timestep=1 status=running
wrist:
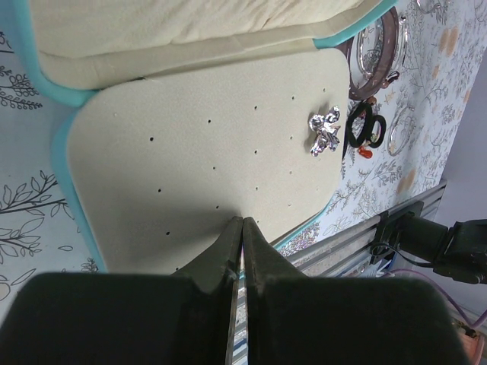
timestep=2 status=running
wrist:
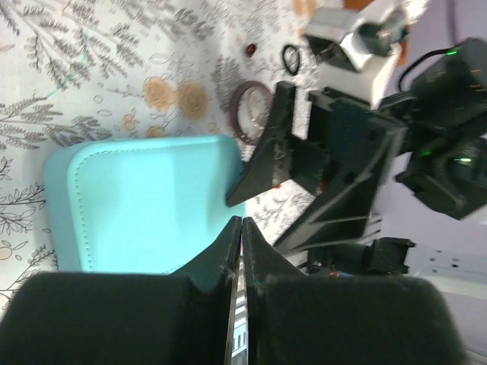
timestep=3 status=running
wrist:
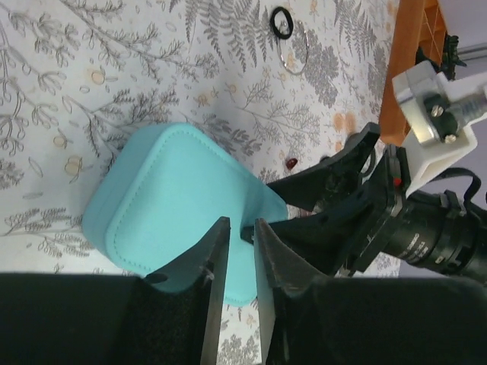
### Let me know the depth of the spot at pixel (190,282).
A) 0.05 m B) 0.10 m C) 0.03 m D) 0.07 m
D

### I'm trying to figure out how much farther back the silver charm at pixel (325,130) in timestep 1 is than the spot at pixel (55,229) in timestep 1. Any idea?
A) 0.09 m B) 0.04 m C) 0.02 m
B

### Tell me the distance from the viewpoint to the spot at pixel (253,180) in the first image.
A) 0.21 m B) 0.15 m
B

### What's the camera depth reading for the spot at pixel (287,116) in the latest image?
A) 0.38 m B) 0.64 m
A

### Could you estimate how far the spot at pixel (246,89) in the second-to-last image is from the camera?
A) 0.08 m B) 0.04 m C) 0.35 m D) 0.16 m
C

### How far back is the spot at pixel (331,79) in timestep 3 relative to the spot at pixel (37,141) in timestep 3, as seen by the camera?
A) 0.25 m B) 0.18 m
A

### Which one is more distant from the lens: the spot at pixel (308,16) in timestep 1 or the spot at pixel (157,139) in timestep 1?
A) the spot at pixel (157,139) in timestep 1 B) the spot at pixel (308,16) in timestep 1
B

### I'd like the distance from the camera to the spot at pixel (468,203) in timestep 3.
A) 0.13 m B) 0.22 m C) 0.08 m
B

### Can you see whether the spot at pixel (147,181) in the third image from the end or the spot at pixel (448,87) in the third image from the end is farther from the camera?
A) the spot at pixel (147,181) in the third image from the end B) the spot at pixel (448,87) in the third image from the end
B

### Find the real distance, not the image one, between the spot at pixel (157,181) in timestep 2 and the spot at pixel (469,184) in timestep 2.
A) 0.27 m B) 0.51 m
A

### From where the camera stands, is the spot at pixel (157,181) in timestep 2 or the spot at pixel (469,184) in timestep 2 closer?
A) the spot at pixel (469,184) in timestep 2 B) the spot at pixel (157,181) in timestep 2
B

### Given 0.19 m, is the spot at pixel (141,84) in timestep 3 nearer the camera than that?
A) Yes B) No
B

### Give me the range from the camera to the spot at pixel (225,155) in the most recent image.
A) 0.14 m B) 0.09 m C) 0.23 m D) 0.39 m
C

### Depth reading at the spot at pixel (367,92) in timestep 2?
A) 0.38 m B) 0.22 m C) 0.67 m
B

